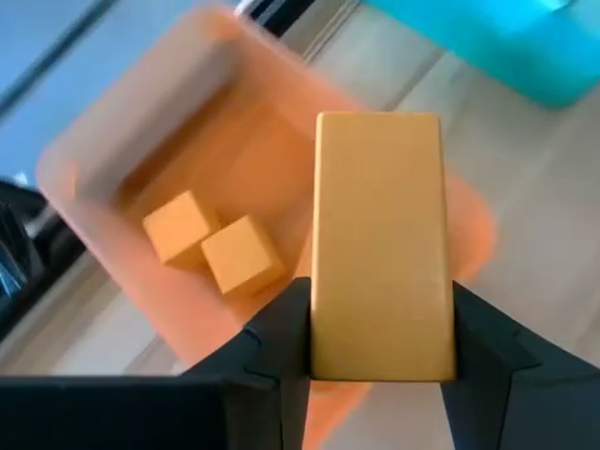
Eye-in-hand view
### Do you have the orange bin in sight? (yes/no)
Yes.

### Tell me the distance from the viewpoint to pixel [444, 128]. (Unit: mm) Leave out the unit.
234

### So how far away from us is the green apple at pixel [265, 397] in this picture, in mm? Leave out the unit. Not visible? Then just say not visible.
not visible

